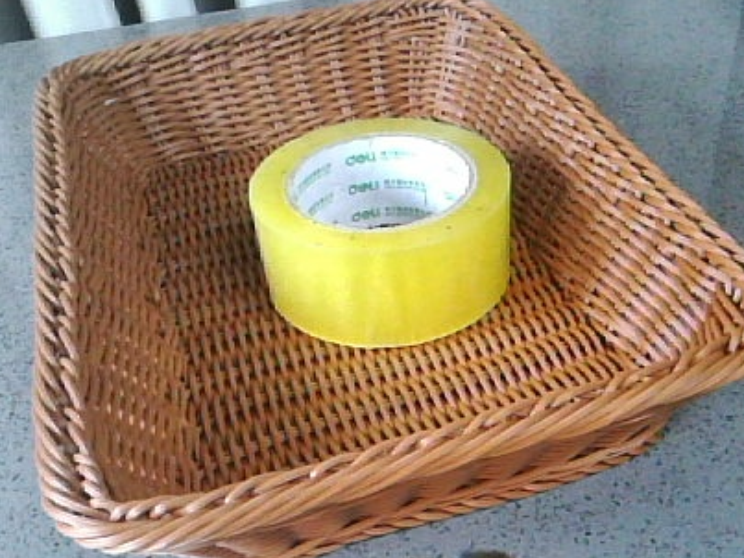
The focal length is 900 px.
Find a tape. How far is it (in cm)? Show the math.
Location: (366, 278)
Opposite edges: (257, 232), (508, 232)
Size in pixels = 508 - 257 = 251 px
True size ~ 10.3 cm
Depth = focal length * true size / size in pixels = 900 * 10.3 / 251 = 36.9 cm
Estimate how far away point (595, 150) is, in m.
0.40
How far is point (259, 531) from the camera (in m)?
0.26
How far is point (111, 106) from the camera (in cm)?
47.5
